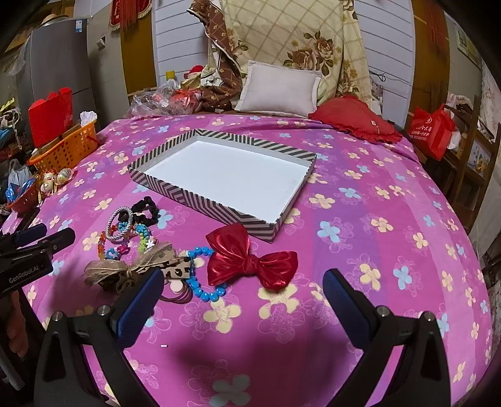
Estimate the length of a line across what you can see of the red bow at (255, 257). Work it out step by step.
Actual size ≈ 9.8 cm
Opposite edges: (212, 253), (298, 262)
Apparent size = √((298 - 212)² + (262 - 253)²) = 86 px
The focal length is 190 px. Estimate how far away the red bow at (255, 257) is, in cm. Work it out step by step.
Distance = focal length · actual size / apparent size = 190 · 9.8 / 86 = 21.7 cm
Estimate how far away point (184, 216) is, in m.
0.283
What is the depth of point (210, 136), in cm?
46.6
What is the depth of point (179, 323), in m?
0.167
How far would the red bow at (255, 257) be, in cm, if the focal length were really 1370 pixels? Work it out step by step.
Distance = focal length · actual size / apparent size = 1370 · 9.8 / 86 = 156.1 cm
